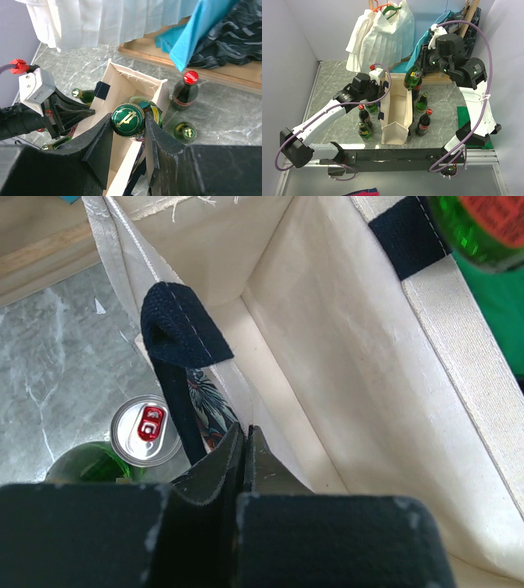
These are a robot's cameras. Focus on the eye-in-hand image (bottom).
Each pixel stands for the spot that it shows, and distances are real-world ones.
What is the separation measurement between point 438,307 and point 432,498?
154 mm

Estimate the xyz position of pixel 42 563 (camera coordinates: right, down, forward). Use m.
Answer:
(-0.020, 0.016, 0.029)

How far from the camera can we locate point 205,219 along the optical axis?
0.179 metres

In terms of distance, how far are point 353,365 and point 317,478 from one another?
18.7 cm

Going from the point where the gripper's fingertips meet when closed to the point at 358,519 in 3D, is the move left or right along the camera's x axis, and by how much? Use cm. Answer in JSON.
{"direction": "right", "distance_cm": 1.6}

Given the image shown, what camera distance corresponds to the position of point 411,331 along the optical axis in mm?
191

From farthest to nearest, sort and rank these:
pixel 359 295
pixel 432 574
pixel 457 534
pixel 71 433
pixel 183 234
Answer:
1. pixel 71 433
2. pixel 457 534
3. pixel 359 295
4. pixel 183 234
5. pixel 432 574

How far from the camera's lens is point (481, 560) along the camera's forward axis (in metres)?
0.226

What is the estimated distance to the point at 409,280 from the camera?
7.02 inches

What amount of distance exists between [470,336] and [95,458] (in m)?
0.254

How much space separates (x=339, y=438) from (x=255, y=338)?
0.506ft

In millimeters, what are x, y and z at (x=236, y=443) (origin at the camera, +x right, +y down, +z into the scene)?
(-9, 18, 115)

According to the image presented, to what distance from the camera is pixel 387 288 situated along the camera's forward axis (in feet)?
0.634

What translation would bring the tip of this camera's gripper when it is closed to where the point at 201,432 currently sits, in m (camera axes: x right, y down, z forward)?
(-0.028, 0.005, 0.037)

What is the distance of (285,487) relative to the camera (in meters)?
0.077

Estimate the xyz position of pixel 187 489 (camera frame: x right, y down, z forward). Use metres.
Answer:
(-0.017, 0.022, 0.074)

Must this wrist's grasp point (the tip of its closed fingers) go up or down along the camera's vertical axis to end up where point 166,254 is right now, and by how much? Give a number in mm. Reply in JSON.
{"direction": "up", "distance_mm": 101}

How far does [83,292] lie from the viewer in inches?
13.96

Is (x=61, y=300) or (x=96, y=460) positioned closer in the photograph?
(x=96, y=460)

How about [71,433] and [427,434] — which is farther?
[71,433]

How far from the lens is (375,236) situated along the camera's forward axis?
0.183 meters

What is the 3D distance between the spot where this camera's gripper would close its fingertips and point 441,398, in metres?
0.124

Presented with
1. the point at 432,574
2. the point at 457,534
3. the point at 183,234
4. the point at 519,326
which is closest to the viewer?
the point at 432,574

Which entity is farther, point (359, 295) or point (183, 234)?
point (359, 295)

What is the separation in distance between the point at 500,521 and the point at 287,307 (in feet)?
0.777

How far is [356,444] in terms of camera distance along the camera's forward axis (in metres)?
0.325

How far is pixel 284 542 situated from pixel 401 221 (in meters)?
0.189
